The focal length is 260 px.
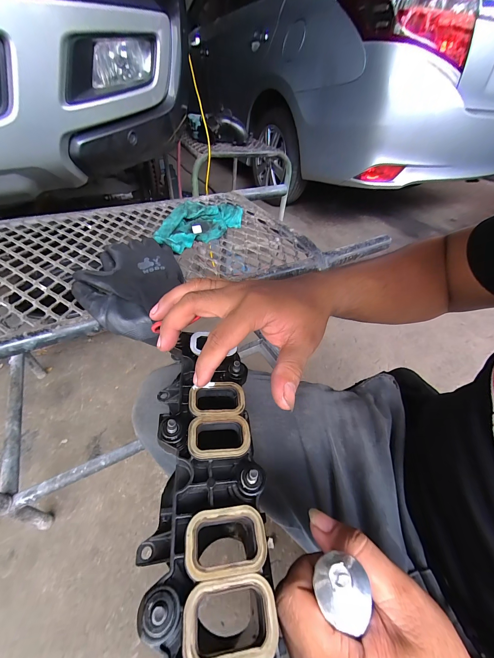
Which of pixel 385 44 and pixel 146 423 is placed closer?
pixel 146 423

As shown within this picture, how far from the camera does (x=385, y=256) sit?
1.078 feet

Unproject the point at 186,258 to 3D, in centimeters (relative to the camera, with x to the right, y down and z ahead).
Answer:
(-10.9, -12.7, 46.4)

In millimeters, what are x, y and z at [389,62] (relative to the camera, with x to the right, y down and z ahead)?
(622, -1166, 1127)

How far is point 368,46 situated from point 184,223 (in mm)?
1229

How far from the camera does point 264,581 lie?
149mm

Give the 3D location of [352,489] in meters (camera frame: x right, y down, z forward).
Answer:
(0.113, 0.173, 0.277)

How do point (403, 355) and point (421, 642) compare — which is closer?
point (421, 642)

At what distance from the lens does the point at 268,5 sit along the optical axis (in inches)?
53.30

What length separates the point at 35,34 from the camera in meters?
0.42

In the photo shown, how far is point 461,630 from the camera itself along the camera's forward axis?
209 millimetres

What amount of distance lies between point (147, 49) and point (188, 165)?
2.13 metres

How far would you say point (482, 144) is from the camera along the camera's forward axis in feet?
4.12

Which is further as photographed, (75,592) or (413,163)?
(413,163)

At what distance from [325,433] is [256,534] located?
0.15 metres

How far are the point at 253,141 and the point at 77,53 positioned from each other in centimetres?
85.4

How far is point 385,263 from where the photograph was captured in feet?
1.05

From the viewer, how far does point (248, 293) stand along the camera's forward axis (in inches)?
8.41

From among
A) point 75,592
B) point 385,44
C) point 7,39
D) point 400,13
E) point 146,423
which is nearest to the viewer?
point 146,423

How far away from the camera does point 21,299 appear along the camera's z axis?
0.36 metres

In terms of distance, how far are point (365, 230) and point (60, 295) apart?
183.4 cm

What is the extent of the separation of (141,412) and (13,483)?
1.304 ft

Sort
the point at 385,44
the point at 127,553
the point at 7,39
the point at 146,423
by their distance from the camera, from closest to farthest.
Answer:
the point at 146,423, the point at 7,39, the point at 127,553, the point at 385,44
